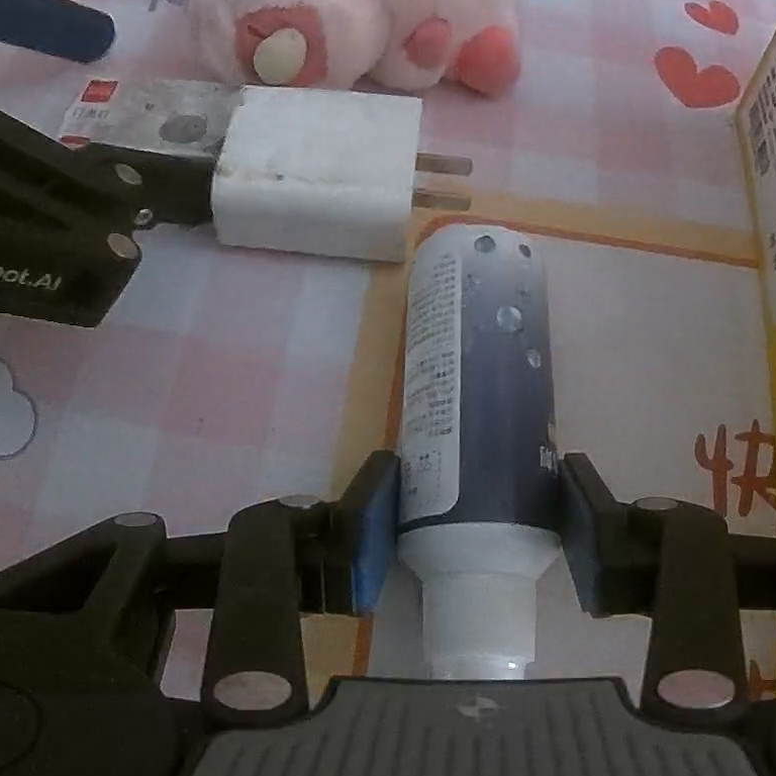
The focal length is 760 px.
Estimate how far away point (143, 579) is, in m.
0.074
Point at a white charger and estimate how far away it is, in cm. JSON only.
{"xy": [315, 168], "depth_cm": 18.3}
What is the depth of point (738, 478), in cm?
18.1
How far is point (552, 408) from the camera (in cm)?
14.5
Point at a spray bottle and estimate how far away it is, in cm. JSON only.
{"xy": [478, 543], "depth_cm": 12.4}
